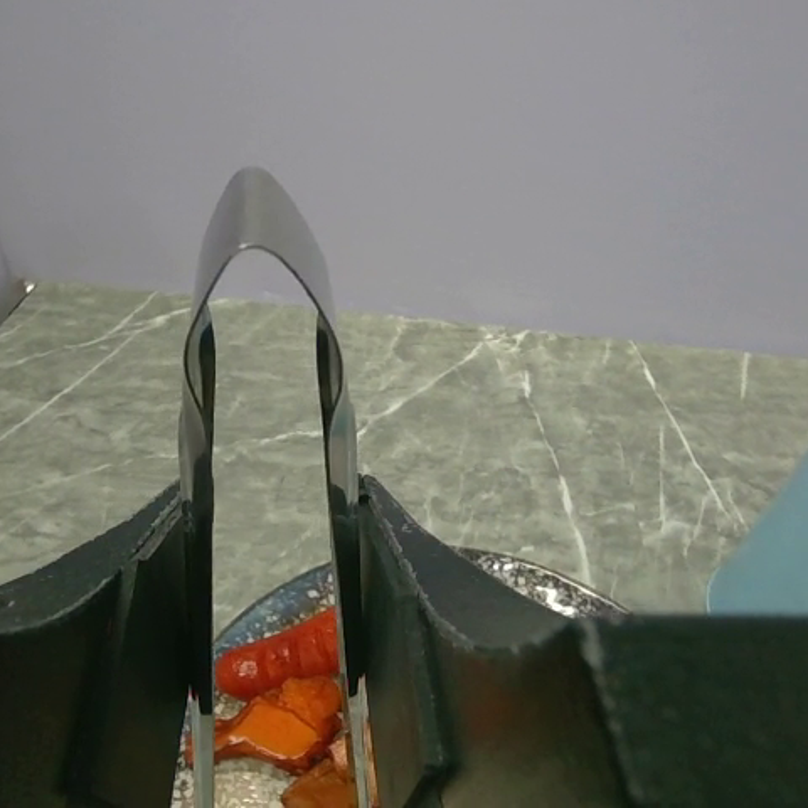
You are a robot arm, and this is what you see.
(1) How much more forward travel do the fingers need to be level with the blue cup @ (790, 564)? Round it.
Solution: 6 centimetres.
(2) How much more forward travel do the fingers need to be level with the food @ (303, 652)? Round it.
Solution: 3 centimetres.
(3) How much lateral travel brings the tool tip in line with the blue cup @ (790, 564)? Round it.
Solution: Right: 23 centimetres.
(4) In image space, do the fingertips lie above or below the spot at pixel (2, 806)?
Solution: Above.
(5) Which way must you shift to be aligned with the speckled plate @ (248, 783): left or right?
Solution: Left.
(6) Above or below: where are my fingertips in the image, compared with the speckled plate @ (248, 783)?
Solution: Above.
